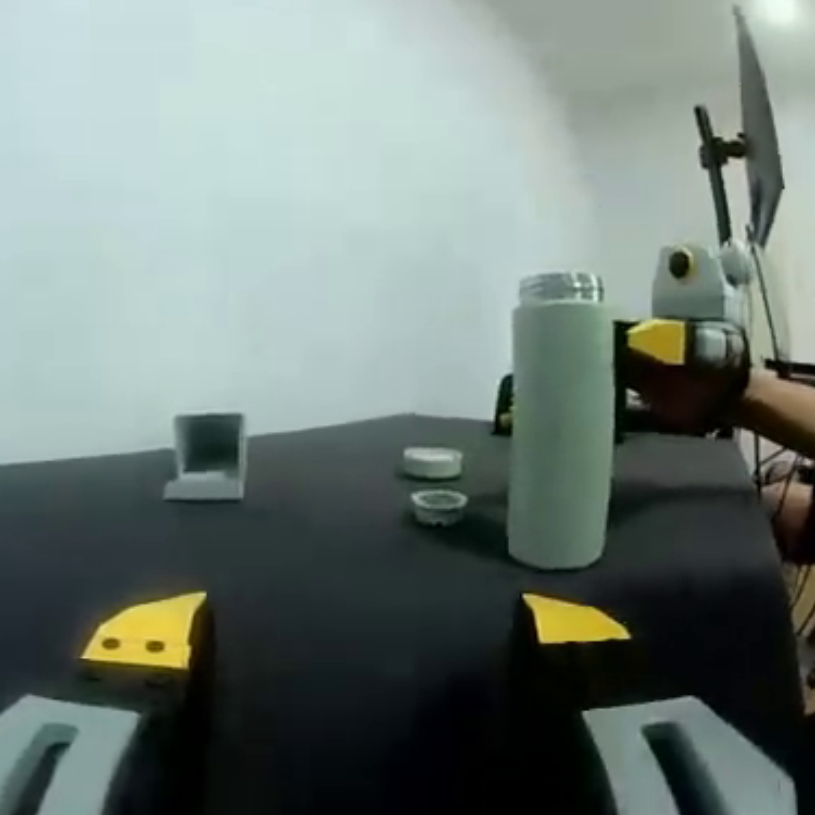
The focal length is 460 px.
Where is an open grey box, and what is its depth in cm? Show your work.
Pixel: (207, 457)
Endpoints: (174, 457), (244, 457)
Apparent span = 244 - 174 = 70 px
Real span: about 6.7 cm
Depth = focal length * real span / apparent span = 460 * 6.7 / 70 = 44.0 cm
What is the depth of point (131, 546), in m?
0.254
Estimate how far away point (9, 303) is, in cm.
44.3
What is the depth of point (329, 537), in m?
0.291
